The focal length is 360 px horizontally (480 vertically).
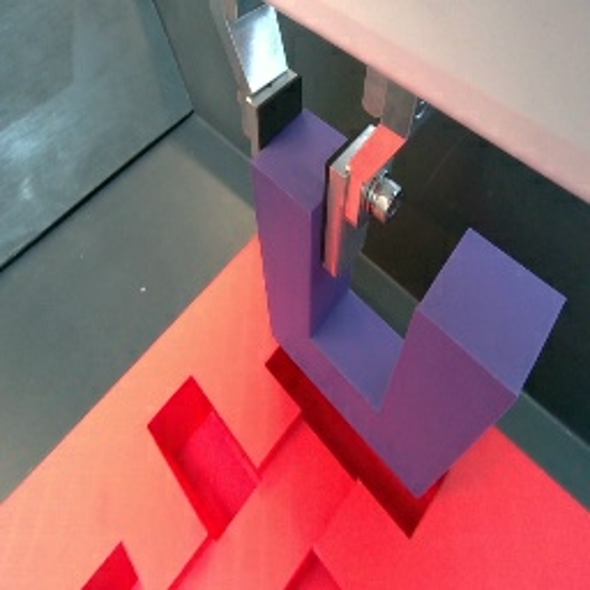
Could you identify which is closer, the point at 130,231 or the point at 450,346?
the point at 450,346

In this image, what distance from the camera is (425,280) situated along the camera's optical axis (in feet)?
0.900

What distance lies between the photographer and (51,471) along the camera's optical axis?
204mm

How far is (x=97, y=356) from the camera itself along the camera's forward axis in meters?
0.298

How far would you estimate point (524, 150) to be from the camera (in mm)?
65

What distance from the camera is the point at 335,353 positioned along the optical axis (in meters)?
0.176

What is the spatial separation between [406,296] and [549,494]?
0.141m

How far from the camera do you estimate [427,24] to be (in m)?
0.067

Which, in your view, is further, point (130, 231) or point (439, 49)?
point (130, 231)

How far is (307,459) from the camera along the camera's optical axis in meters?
0.200

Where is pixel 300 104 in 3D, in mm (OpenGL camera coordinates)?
(5, 55, -138)

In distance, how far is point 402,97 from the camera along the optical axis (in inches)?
3.89

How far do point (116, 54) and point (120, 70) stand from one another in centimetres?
1.4

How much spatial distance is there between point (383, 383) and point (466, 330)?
0.229 ft

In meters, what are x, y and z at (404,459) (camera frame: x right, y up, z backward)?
(0.054, -0.057, -0.165)

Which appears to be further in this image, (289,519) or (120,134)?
(120,134)

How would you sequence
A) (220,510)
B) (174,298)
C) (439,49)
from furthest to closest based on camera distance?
(174,298) > (220,510) > (439,49)

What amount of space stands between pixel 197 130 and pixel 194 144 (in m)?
0.019

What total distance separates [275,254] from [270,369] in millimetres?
87

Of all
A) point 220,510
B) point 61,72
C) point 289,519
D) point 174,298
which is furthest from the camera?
point 61,72

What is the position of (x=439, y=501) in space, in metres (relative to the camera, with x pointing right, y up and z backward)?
(0.074, -0.076, -0.175)

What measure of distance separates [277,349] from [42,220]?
0.293 meters

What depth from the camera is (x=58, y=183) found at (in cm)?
37.1
